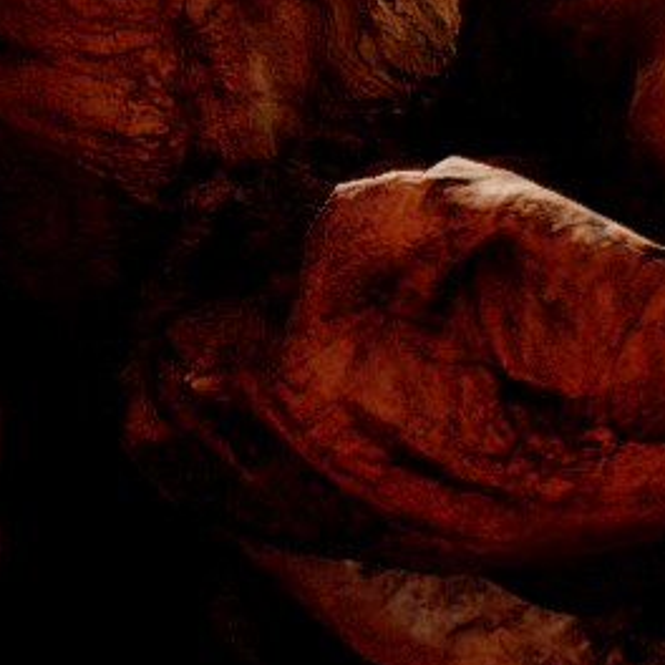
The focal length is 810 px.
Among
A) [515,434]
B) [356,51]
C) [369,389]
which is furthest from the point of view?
[356,51]

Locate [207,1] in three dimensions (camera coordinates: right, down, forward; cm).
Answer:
(-211, -556, 1284)

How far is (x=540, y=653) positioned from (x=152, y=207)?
9202mm

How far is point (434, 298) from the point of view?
6.75m

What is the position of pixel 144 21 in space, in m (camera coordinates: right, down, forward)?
(-3.11, -5.14, 12.50)

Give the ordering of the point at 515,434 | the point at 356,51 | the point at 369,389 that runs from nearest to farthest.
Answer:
the point at 515,434 → the point at 369,389 → the point at 356,51

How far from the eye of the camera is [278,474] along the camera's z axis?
9.49m

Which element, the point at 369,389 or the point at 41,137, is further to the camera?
the point at 41,137

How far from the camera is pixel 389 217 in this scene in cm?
651

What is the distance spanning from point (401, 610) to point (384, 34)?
9.85 metres

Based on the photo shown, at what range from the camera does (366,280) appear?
6909 mm

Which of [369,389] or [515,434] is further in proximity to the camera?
[369,389]

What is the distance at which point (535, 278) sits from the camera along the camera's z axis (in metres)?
6.23

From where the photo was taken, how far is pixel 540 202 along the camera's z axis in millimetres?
6176

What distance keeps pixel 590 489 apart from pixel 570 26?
15.6 feet

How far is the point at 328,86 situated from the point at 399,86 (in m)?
1.49

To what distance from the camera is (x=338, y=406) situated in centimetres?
750

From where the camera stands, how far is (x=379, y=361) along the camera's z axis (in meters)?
7.32

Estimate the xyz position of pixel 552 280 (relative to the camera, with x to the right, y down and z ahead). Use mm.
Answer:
(1515, -409, 6113)

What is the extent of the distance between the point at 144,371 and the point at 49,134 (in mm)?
5327

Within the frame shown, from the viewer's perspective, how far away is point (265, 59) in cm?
1342

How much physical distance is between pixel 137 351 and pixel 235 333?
2.48 m
